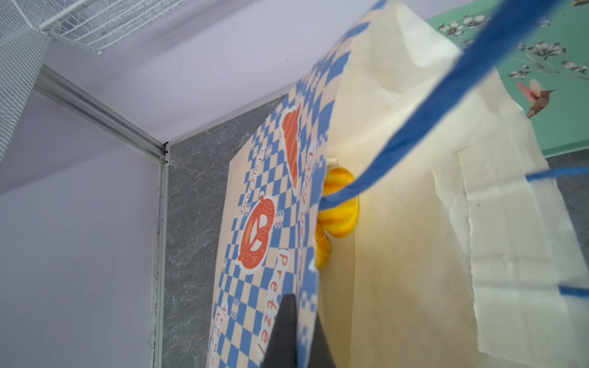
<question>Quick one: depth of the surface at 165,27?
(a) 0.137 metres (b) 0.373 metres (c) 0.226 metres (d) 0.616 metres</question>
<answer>b</answer>
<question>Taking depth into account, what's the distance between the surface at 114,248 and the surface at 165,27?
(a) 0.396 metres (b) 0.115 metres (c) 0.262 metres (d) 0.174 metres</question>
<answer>a</answer>
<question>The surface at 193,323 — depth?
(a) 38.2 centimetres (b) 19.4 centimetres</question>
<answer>a</answer>
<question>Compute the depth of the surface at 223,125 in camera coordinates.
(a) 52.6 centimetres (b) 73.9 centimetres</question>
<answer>a</answer>
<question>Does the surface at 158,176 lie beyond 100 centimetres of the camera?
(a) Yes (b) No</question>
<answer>b</answer>
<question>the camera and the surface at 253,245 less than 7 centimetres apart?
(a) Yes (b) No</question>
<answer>b</answer>
